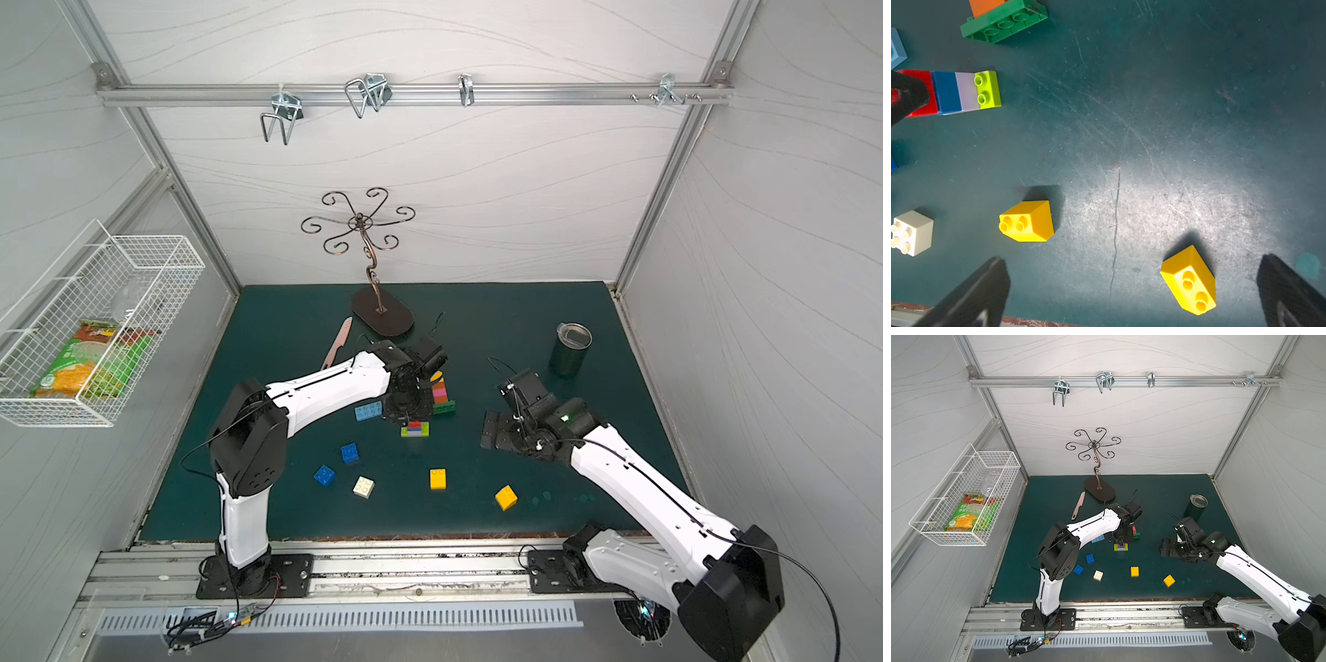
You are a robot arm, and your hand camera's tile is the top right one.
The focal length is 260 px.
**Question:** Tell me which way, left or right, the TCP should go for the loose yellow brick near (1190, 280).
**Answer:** The side of the gripper that the loose yellow brick near (1190, 280) is on is the right.

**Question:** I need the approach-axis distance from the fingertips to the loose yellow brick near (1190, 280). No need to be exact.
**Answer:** Depth-wise, along the approach, the loose yellow brick near (1190, 280) lies in front of the fingers by 6cm.

